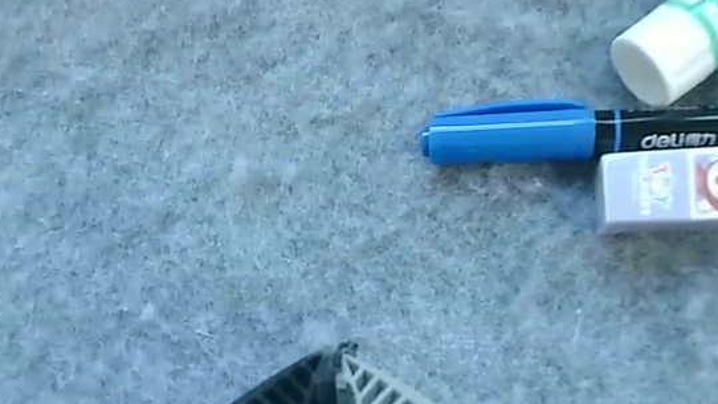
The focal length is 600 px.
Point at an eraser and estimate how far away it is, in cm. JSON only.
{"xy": [708, 188], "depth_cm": 12.6}
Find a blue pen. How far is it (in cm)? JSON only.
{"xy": [515, 130], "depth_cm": 14.4}
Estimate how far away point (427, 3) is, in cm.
16.5
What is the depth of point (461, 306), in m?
0.151
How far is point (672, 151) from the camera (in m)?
0.129
